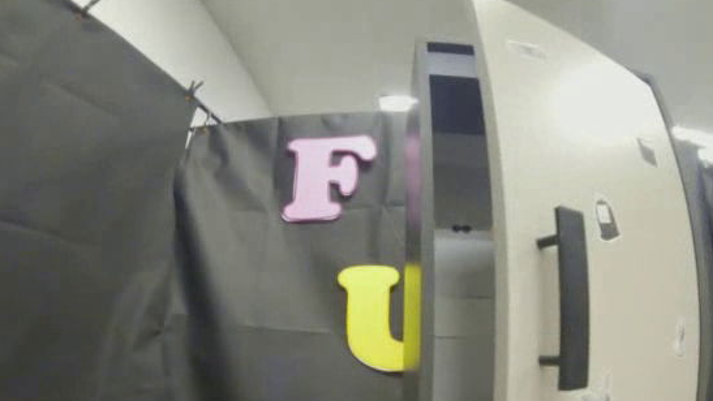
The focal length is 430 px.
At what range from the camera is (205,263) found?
2.474 feet

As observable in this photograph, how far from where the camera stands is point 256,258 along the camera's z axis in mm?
776

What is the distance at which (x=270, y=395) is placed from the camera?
2.184 feet

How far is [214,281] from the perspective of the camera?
0.744 metres

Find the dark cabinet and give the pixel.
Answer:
(425, 356)

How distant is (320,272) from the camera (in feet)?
2.500

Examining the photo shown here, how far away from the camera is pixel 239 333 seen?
712 mm

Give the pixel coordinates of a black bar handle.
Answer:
[571,297]
